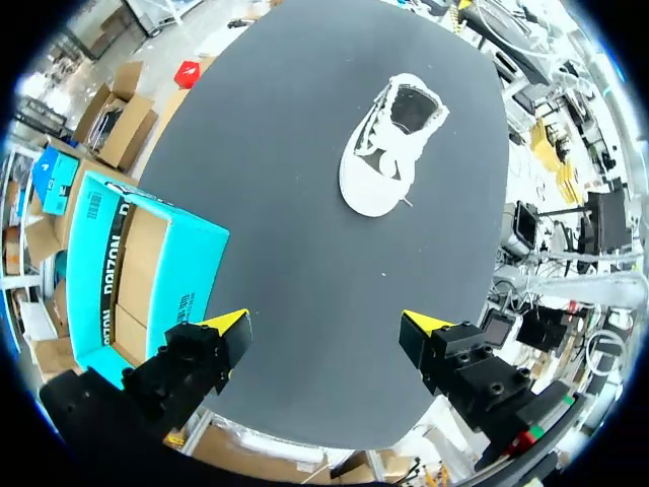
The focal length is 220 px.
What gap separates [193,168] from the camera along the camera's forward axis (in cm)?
29.2

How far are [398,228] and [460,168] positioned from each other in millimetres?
180

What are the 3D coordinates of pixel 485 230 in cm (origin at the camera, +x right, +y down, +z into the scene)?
(29.9, -1.4, 32.4)

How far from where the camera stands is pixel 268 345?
0.951ft

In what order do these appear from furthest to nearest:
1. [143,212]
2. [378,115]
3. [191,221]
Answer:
[143,212] → [378,115] → [191,221]

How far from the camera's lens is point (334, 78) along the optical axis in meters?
0.31

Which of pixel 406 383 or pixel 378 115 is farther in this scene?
pixel 406 383

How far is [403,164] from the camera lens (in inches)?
9.58

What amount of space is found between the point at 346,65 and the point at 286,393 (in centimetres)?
60.6

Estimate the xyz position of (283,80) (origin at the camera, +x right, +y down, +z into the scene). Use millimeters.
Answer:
(-78, -286, 306)

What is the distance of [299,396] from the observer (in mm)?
289

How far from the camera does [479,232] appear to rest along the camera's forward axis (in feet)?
1.06

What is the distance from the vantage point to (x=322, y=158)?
30.5cm

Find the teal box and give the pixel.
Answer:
[133, 275]

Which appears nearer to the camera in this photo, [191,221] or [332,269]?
[191,221]

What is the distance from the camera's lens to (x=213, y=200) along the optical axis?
29.3cm

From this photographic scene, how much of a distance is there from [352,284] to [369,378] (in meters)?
0.17

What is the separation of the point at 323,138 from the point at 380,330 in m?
0.31
